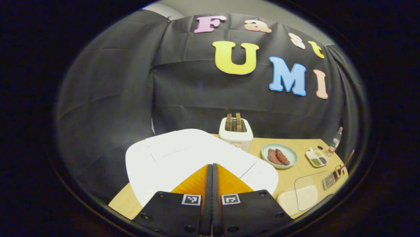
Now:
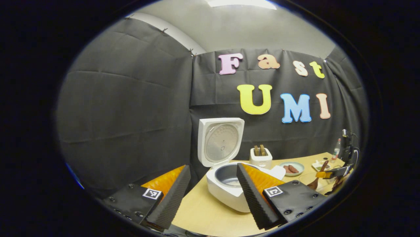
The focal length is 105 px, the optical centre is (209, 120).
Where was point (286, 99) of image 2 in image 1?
[277, 63]
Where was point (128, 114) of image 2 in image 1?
[80, 83]
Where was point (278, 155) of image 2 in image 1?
[261, 131]
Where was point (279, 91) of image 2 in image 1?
[268, 54]
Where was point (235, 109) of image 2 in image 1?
[207, 68]
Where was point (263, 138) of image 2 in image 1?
[243, 106]
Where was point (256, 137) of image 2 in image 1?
[234, 103]
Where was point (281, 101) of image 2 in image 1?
[270, 64]
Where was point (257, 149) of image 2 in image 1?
[231, 120]
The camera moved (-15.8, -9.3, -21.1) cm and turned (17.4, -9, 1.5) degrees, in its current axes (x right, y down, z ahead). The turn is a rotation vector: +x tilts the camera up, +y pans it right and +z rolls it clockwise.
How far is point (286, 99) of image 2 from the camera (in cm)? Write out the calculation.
In image 1: (277, 63)
Lens distortion: too large to triangulate
Estimated depth ≈ 79.8 cm
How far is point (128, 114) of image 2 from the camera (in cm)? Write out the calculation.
In image 1: (80, 83)
Lens distortion: too large to triangulate
Estimated depth ≈ 52.8 cm
